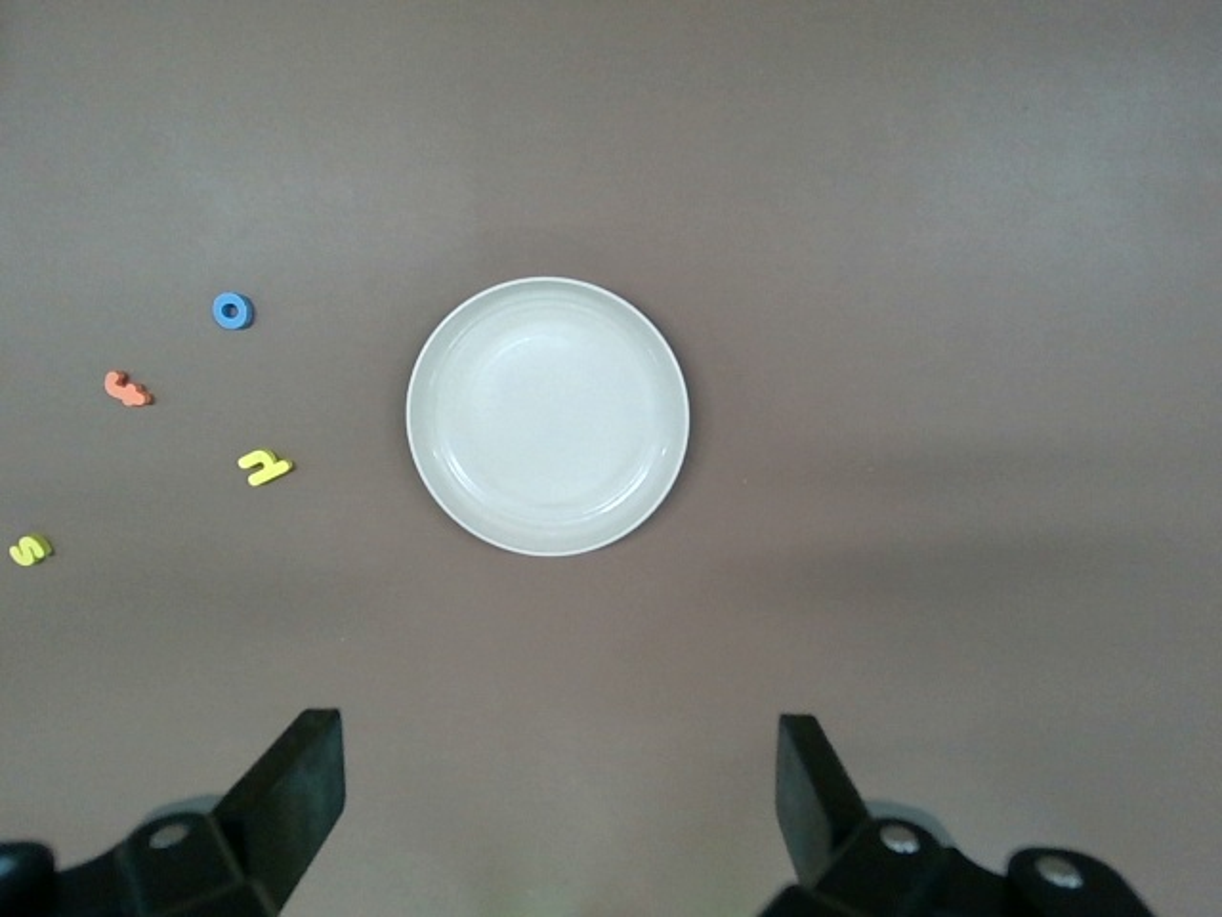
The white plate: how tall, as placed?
20 millimeters
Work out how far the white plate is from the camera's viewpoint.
539 millimeters
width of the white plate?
197 millimeters
